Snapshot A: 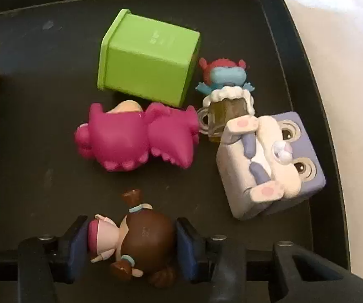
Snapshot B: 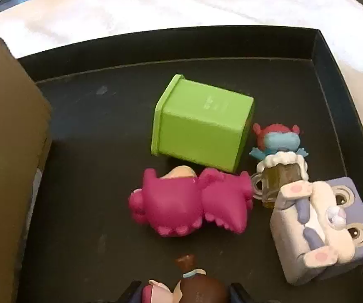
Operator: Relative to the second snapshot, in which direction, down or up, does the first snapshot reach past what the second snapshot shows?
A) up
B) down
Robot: B) down
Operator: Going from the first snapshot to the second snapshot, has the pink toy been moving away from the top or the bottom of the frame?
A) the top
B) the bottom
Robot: A) the top
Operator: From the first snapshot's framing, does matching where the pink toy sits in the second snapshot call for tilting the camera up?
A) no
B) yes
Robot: B) yes
